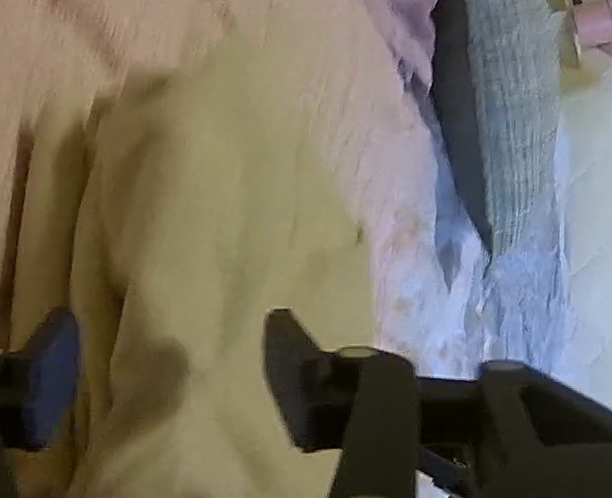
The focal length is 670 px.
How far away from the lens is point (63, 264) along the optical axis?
8.25 inches

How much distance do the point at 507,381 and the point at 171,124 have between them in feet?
0.44

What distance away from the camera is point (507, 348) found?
0.93 meters

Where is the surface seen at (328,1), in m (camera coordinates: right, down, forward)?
(0.022, -0.192, 0.498)

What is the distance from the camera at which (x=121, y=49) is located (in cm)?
26.6

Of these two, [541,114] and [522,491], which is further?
[541,114]

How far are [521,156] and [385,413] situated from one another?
65.1cm

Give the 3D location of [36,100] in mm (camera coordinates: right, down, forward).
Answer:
(-94, -51, 215)

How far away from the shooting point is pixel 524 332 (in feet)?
3.25

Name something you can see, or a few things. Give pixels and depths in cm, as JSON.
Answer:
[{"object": "grey-green knit blanket", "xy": [518, 91], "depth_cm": 66.7}, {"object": "pale yellow garment", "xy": [188, 236], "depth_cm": 18.5}]

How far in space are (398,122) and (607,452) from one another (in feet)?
1.86

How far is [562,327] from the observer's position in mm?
1112

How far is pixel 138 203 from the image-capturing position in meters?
0.18

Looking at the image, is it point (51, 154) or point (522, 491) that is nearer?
point (522, 491)

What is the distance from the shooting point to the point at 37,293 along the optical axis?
199 millimetres

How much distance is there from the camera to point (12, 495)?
0.213 ft

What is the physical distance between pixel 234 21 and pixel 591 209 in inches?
53.83

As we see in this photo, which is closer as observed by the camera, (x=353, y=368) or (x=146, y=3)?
(x=353, y=368)
